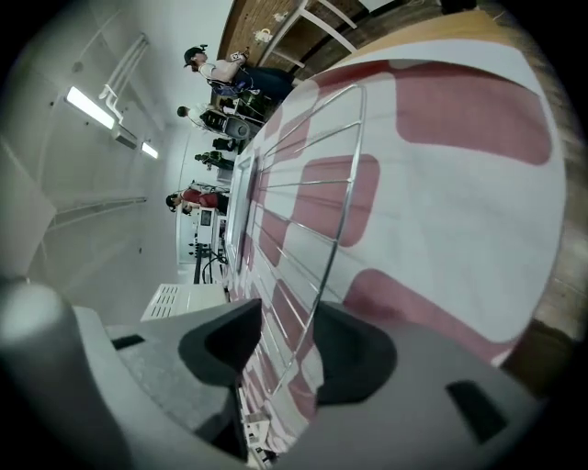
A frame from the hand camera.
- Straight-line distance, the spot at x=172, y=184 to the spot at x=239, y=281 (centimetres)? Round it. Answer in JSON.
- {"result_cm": 594}
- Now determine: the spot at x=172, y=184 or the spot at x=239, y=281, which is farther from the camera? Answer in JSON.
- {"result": "spot at x=172, y=184"}
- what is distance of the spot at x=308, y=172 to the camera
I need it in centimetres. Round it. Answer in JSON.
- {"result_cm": 14}
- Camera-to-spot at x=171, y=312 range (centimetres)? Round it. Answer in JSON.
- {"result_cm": 31}
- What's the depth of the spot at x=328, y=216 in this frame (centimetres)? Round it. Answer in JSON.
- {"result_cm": 11}
